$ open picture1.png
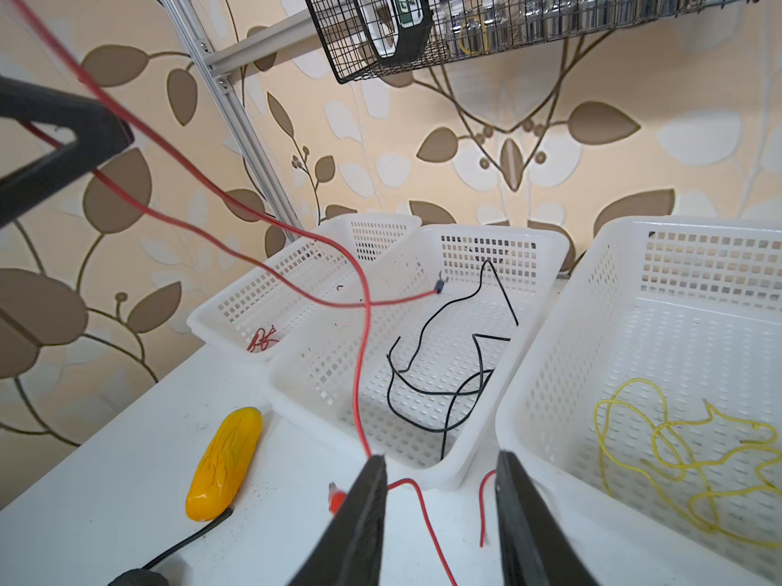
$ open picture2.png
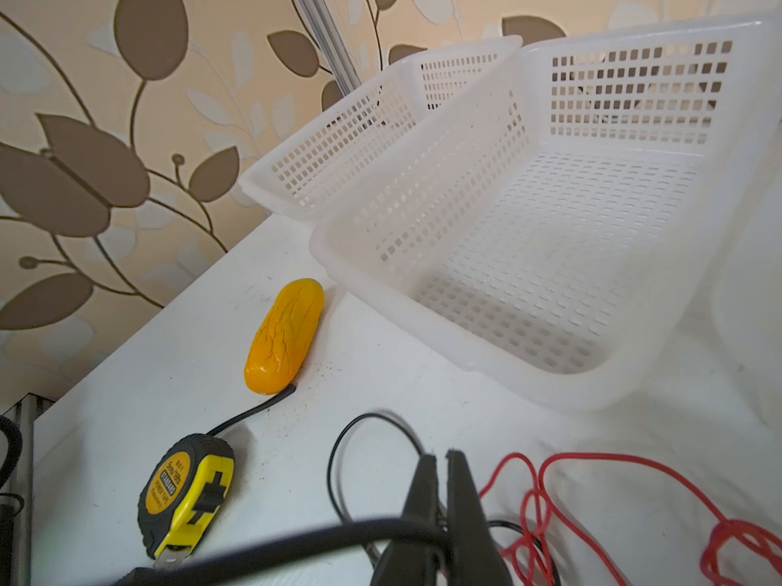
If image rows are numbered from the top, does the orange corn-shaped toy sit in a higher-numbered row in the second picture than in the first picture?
No
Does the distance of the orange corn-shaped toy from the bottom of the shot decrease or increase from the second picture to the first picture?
Decrease
